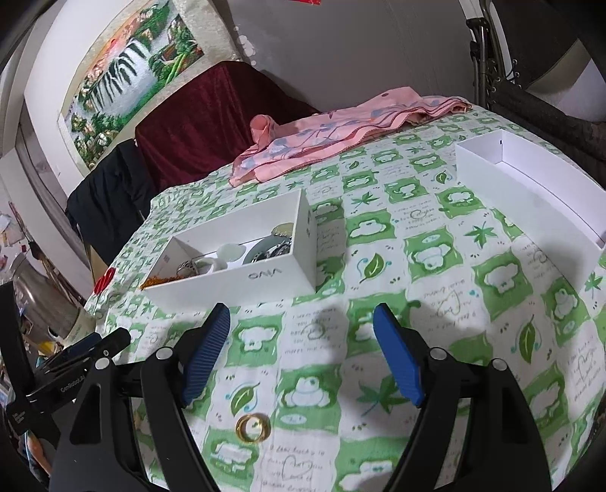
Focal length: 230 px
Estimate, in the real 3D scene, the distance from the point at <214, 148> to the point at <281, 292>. About 56.0 centimetres.
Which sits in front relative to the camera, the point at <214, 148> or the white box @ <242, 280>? The white box @ <242, 280>.
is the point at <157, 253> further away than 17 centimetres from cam Yes.
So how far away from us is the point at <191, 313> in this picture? About 21.7 centimetres.
